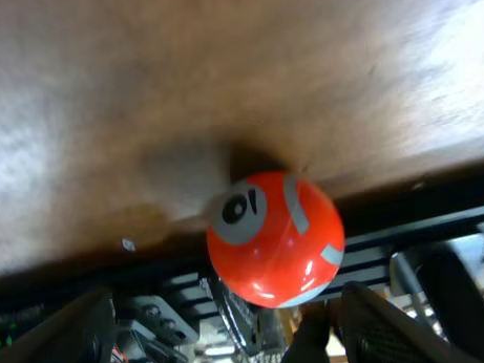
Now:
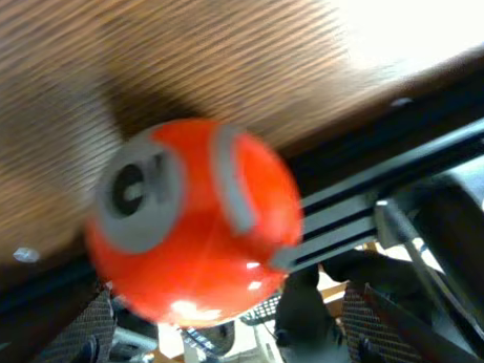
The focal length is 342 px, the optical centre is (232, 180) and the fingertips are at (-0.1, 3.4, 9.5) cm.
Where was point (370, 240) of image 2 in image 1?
[382, 287]
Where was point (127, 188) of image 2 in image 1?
[236, 206]
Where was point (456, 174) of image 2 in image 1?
[452, 245]
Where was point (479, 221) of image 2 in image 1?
[467, 284]
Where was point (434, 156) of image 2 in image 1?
[437, 228]
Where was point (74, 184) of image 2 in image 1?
[182, 203]
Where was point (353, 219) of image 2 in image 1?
[371, 265]
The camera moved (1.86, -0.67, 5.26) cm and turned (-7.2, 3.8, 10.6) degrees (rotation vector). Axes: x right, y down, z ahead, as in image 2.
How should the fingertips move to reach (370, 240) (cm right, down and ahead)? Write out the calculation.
In image 1: (382, 287)
Lens distortion: small
Corrected for the turn = (382, 287) rotated by (7.2, -3.8, -10.6) degrees = (365, 214)
Disparity in y = 214 - 240 = -26 px
Pixels from centre = 214 - 180 = 34 px
Depth = (focal length * move down - pixels from centre * move ahead) / disparity = (342 * (-0.67) - 34 * 5.26) / (-26) = (-229.14 - 178.84) / (-26) = -407.98 / (-26) = 15.7 cm
Right of the camera = (x - centre x) * depth / focal length = (370 - 232) * 15.7 / 342 = 6.3 cm
Down from the camera = (y - centre y) * depth / focal length = (240 - 180) * 15.7 / 342 = 2.8 cm
From the fingertips = (right, down, depth) - fingertips = (6.3, 2.8, 15.7) - (-0.1, 3.4, 9.5) = (6.4, -0.6, 6.2) cm
Between the fingers? no
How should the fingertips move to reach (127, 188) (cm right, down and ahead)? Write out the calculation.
In image 1: (236, 206)
Lens distortion: small
Corrected for the turn = (236, 206) rotated by (7.2, -3.8, -10.6) degrees = (214, 164)
Disparity in x = 214 - 127 = 87 px
Pixels from centre = 214 - 232 = -18 px
Depth = (focal length * move right - pixels from centre * move ahead) / disparity = (342 * 1.86 - (-18) * 5.26) / 87 = (636.12 - (-94.68)) / 87 = 730.8 / 87 = 8.4 cm
Right of the camera = (x - centre x) * depth / focal length = (127 - 232) * 8.4 / 342 = -2.6 cm
Down from the camera = (y - centre y) * depth / focal length = (188 - 180) * 8.4 / 342 = 0.2 cm
From the fingertips = (right, down, depth) - fingertips = (-2.6, 0.2, 8.4) - (-0.1, 3.4, 9.5) = (-2.5, -3.2, -1.1) cm
Between the fingers? no
